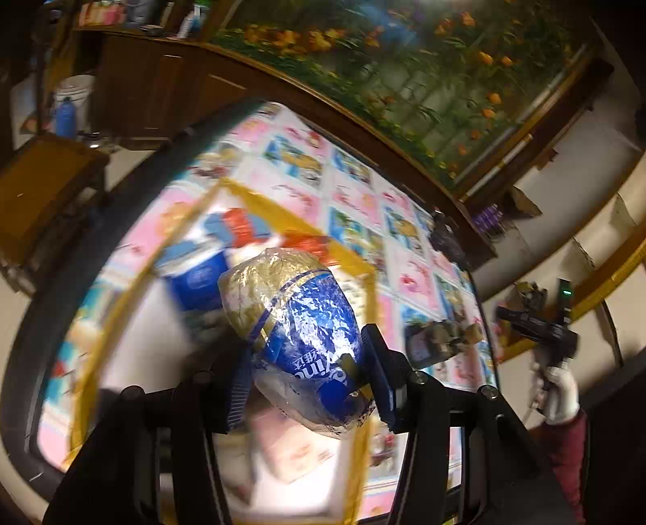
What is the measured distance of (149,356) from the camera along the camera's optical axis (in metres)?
0.155

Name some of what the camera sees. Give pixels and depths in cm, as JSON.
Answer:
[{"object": "blue tissue pack", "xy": [298, 336], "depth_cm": 9.2}, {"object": "yellow box", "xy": [369, 286], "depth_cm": 32.1}]

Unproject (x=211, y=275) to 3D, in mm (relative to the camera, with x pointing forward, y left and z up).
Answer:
(168, 81, -9)

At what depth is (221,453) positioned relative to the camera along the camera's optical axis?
0.387 feet

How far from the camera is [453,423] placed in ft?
0.210

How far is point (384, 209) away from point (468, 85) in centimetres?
120.9

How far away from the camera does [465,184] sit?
1.418 meters

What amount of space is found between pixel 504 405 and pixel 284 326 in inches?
3.41

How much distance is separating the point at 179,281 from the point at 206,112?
1387 mm

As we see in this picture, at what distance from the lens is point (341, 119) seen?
45.50 inches

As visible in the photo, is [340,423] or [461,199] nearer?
[340,423]

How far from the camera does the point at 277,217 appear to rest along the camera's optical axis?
28.7 centimetres

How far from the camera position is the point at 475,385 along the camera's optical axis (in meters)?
0.415

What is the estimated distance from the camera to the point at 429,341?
314mm

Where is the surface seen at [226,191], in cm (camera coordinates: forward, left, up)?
(26.6, 11.0, 8.2)

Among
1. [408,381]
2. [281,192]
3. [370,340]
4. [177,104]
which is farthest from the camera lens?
[177,104]

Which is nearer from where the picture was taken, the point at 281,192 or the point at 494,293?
the point at 281,192

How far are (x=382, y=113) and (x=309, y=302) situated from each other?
1.438 metres
